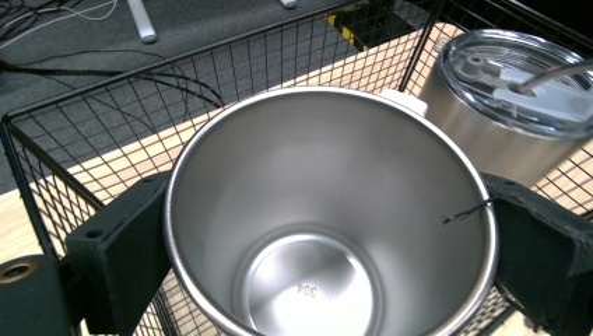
closer to viewer point [558, 235] vs point [357, 216]	point [558, 235]
distance between point [558, 235] and point [127, 95]	53 inches
point [127, 95] distance from viewpoint	46 inches
range to point [132, 109]	43 inches
point [346, 200] z-depth	5 inches
depth of point [516, 317]	10 inches
